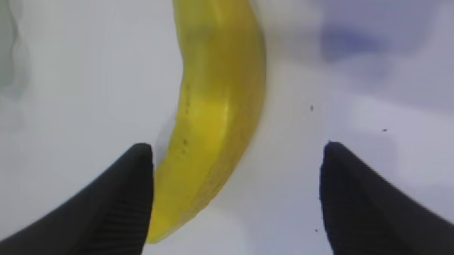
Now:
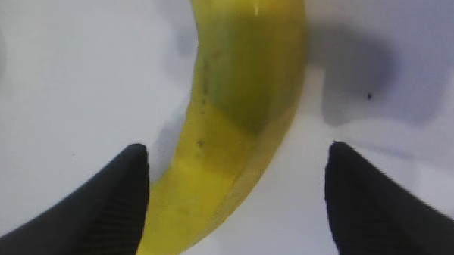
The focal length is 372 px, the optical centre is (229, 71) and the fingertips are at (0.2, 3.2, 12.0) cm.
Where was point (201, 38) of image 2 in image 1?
[185, 65]
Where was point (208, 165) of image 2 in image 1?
[191, 159]
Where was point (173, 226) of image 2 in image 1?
[167, 206]
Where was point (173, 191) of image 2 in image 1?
[166, 179]
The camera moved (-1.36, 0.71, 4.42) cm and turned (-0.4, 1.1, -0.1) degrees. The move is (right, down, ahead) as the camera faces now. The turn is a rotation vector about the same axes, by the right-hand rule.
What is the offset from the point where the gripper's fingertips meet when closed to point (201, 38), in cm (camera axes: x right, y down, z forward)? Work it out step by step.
Match in image 1: (185, 65)
Lens distortion: small
With the camera's turn undone = (185, 65) rotated by (0.4, -1.1, 0.1) degrees = (178, 62)
Parallax in y = 62 − 38 = 24 px
Pixels from centre = 62 − 71 = -9 px
Depth = (focal length × move down − pixels from centre × move ahead) ÷ parallax = (372 × 0.71 − (-9) × 4.42) ÷ 24 = (264.12 − (-39.78)) ÷ 24 = 303.9 ÷ 24 = 12.7 cm
Right of the camera = (x − centre x) × depth ÷ focal length = (201 − 229) × 12.7 ÷ 372 = -1.0 cm
Down from the camera = (y − centre y) × depth ÷ focal length = (38 − 71) × 12.7 ÷ 372 = -1.1 cm
From the fingertips = (right, down, depth) − fingertips = (-1.0, -1.1, 12.7) − (0.2, 3.2, 12.0) = (-1.2, -4.3, 0.7) cm
Between the fingers? no
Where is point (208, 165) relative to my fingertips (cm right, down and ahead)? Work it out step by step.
Match in image 1: (191, 159)
Lens distortion: small
With the camera's turn undone = (191, 159) rotated by (0.4, -1.1, 0.1) degrees = (184, 156)
Parallax in x = 184 − 208 = -24 px
Pixels from centre = 184 − 229 = -45 px
Depth = (focal length × move right − pixels from centre × move ahead) ÷ parallax = (372 × (-1.36) − (-45) × 4.42) ÷ (-24) = (-505.92 − (-198.9)) ÷ (-24) = -307.02 ÷ (-24) = 12.8 cm
Right of the camera = (x − centre x) × depth ÷ focal length = (208 − 229) × 12.8 ÷ 372 = -0.7 cm
Down from the camera = (y − centre y) × depth ÷ focal length = (165 − 71) × 12.8 ÷ 372 = 3.2 cm
From the fingertips = (right, down, depth) − fingertips = (-0.7, 3.2, 12.8) − (0.2, 3.2, 12.0) = (-0.9, 0.0, 0.8) cm
Between the fingers? maybe
